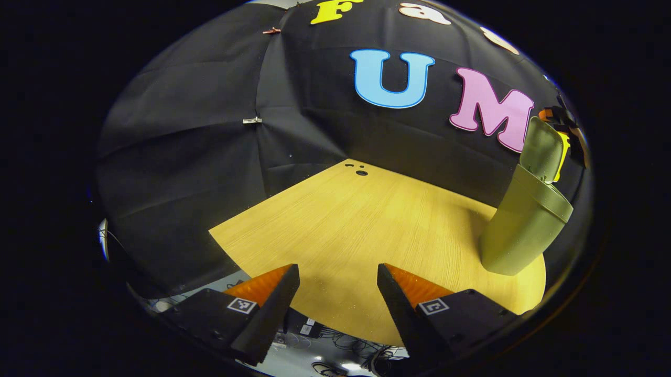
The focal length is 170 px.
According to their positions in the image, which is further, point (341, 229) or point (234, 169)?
point (234, 169)

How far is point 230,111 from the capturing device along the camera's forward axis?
0.563 m

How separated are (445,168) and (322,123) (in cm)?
61.7

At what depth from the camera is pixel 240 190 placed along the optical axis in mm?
764

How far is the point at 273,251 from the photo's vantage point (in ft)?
1.108

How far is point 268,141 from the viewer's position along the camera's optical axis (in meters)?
0.753

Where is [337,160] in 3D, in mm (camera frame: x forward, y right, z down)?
(863, 3, -195)

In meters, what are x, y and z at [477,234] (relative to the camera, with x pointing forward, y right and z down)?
(0.414, 0.486, 0.162)

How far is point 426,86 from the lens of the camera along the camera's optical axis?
439mm

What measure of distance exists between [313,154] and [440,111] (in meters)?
0.643

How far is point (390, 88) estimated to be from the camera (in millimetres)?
509

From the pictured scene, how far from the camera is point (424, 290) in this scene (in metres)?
0.090

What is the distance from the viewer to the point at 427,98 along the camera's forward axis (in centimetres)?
46.5

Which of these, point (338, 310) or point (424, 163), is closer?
point (338, 310)

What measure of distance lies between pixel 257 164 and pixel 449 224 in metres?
0.897

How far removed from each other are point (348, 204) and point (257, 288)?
44.8cm

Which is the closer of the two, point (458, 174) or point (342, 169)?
point (458, 174)

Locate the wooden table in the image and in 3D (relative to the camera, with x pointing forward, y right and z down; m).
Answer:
[356,225], at (0.441, 0.052, 0.100)

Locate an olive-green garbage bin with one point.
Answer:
(523, 225)
